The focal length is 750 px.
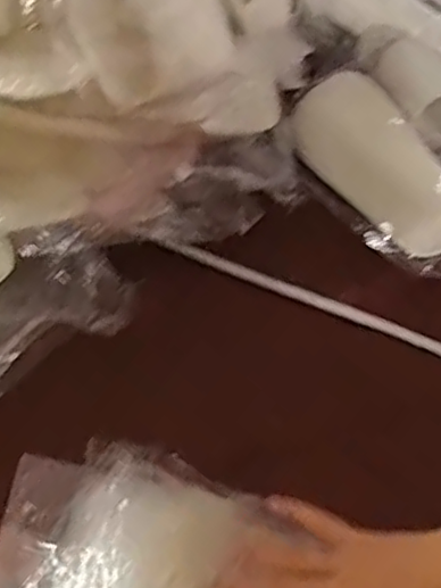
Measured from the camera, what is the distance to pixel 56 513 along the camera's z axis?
1.694 feet

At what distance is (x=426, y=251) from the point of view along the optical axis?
673 millimetres

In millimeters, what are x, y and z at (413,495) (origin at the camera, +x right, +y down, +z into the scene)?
(157, 163, 610)

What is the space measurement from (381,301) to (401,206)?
0.098 m

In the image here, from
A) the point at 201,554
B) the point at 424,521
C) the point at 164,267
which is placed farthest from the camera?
the point at 164,267

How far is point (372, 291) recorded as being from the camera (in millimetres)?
671

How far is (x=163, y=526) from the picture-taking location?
51.9cm

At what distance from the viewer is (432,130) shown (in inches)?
27.68

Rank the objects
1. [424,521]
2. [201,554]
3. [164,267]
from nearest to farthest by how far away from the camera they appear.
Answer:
[201,554] < [424,521] < [164,267]

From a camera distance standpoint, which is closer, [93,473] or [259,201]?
[93,473]

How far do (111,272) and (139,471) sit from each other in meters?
0.186

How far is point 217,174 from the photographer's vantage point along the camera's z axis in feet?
2.205

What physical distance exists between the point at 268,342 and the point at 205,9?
28.2 centimetres

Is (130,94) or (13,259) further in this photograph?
(13,259)

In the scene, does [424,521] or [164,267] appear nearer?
[424,521]

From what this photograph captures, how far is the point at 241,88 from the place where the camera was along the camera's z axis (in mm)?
711

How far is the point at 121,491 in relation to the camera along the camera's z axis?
20.45 inches

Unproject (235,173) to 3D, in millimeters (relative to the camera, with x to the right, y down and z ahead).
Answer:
(14, -110, 676)

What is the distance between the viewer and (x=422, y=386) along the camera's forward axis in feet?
2.097

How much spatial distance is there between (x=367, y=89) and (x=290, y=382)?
0.977 feet

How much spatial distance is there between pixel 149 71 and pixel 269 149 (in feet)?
0.704

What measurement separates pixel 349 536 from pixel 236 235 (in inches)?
11.19

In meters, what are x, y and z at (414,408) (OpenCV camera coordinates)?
(0.165, 0.097, 0.634)
